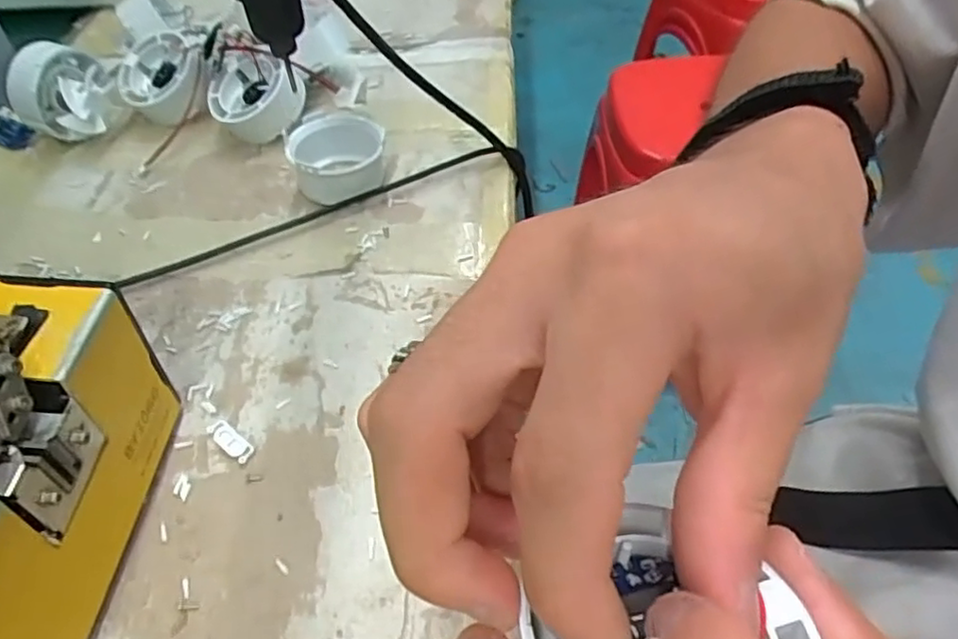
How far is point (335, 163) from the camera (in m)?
0.36
